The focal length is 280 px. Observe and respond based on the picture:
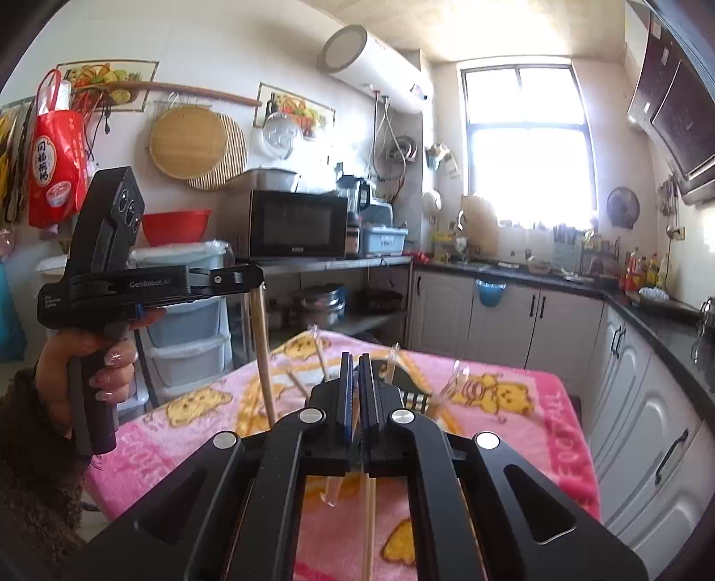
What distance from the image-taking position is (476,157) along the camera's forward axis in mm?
1996

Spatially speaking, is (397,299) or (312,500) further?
(397,299)

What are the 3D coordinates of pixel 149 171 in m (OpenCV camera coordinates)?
(-0.866, -0.516, 0.829)

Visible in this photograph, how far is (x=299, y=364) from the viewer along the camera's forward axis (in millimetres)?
700

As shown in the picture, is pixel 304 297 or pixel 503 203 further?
pixel 503 203

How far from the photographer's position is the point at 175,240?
2.532 ft

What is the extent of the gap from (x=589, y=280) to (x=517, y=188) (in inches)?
37.83

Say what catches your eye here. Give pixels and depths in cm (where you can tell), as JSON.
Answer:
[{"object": "dark grey utensil basket", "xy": [414, 396], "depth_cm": 37.7}, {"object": "microwave", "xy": [295, 223], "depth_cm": 101.1}, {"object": "thin chopstick", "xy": [369, 519]}]

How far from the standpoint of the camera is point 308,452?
0.223 ft

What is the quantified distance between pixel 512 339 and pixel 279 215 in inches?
55.64

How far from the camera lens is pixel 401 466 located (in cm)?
6.6

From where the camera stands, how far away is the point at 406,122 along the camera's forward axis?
1890mm

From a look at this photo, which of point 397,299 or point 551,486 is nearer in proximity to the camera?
point 551,486

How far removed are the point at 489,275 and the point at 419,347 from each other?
70.6 centimetres

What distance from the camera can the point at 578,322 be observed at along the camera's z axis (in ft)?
3.73

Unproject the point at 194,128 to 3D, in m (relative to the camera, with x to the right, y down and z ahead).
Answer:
(-0.722, -0.747, 0.913)

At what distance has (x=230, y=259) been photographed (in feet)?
3.05

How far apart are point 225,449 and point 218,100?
1.49m
